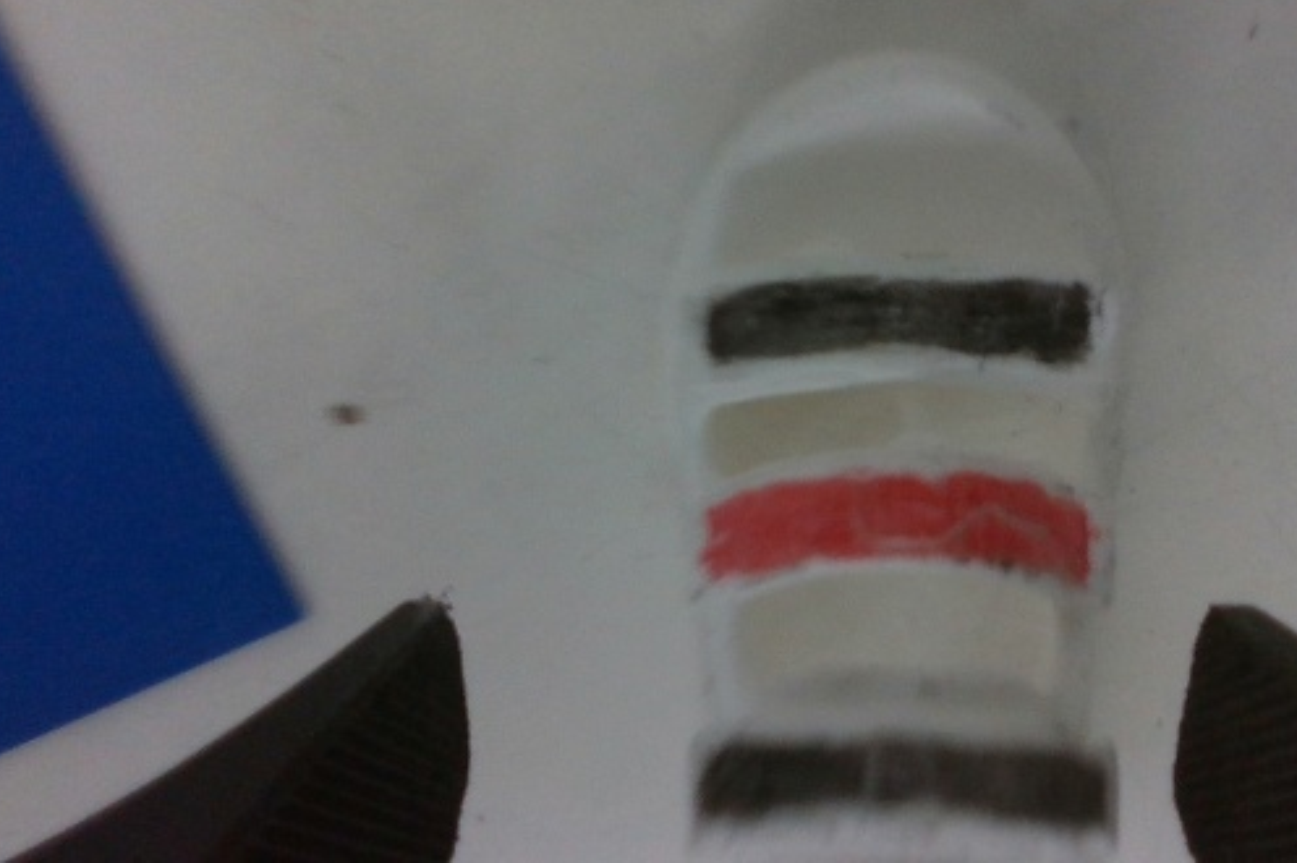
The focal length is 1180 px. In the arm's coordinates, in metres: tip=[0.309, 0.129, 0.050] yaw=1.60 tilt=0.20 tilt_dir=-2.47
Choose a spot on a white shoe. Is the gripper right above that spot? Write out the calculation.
White shoe: pixel (898, 422)
Going straight down, the gripper lands at: (828, 644)
Offset right in the image ≈ 0.008 m
Offset up in the image ≈ 0.023 m
Image right, in the arm's axes = (cos(yaw), sin(yaw)) = (cos(1.60), sin(1.60)) = (-0.029, 1.000)
Image up, in the arm's axes = (-sin(yaw), cos(yaw)) = (-1.000, -0.029)
Move = offset right * image right + offset up * image up = 0.008 * (-0.029, 1.000) + 0.023 * (-1.000, -0.029) = (-0.023, 0.007) m
Goal = tip + move = (0.309, 0.129) + (-0.023, 0.007) = (0.286, 0.136) m
Length of the move = sqrt((-0.023)^2 + 0.007^2) = 0.024 m
Lined up (within 0.02 m)? 0.024 >= 0.02, so no
